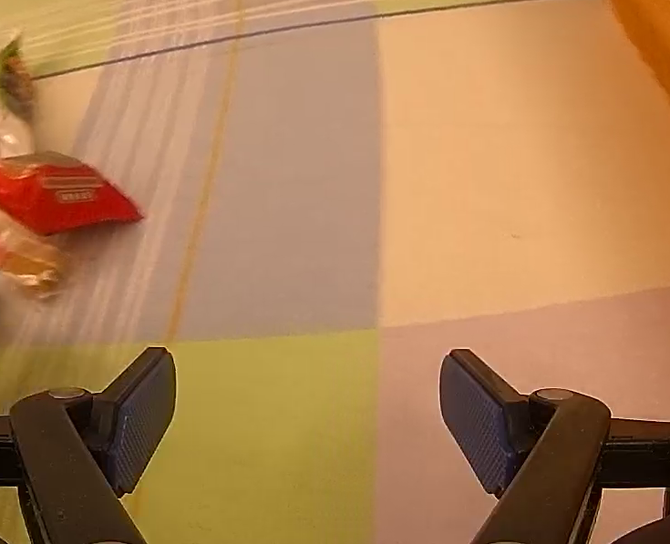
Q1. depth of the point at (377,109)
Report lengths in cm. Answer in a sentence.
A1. From the lens, the point at (377,109) is about 27.9 cm away.

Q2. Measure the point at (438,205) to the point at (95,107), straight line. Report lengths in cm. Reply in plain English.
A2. Straight-line distance, the point at (438,205) to the point at (95,107): 18.2 cm.

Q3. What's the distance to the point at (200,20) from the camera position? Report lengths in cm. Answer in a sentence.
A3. The camera is separated from the point at (200,20) by 34.8 cm.

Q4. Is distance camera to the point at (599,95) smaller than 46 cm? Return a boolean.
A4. true

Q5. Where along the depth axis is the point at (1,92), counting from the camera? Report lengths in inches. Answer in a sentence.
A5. Looking through the camera, the point at (1,92) is about 12.1 in away.

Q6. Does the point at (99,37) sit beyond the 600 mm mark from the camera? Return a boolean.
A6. false

